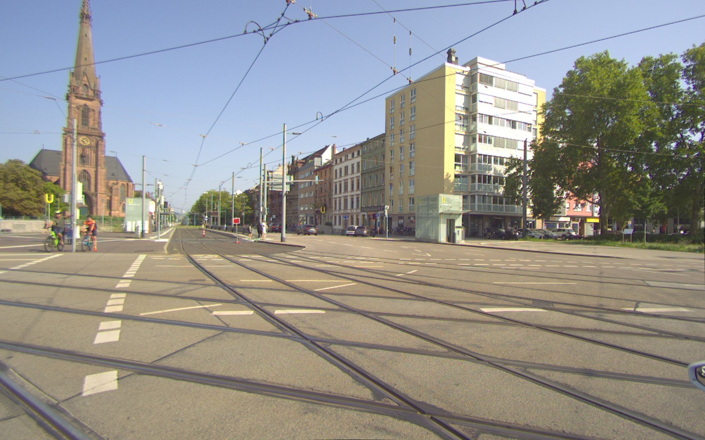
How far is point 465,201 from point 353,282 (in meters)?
45.1

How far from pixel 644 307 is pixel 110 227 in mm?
60597

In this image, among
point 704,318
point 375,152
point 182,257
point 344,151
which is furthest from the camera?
point 344,151

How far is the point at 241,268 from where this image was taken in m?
11.2

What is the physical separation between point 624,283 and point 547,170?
47.1 m

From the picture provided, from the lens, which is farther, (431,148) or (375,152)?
(375,152)

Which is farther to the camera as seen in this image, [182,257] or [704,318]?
[182,257]

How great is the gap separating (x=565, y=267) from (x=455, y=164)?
39583 millimetres

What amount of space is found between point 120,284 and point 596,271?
539 inches

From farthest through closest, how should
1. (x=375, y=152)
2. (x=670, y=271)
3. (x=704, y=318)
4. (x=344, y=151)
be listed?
(x=344, y=151) > (x=375, y=152) > (x=670, y=271) > (x=704, y=318)

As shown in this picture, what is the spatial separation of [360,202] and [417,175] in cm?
1900

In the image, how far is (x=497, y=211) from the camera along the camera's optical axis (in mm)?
52078

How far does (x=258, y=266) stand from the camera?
1192 cm

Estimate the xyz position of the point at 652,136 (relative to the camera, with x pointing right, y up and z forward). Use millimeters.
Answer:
(28385, 7861, 34506)

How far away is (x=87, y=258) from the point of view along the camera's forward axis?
13.5 meters

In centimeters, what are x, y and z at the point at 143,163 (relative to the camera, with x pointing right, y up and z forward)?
(-1955, 526, 3330)

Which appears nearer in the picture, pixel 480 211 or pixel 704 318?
pixel 704 318

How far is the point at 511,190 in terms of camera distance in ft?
140

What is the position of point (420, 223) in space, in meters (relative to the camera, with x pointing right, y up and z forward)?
(6.27, -0.03, 34.47)

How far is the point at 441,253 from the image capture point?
17819mm

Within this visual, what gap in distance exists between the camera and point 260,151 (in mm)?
37824

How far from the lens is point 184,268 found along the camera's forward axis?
11.4 metres

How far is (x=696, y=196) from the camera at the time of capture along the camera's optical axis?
3890 cm
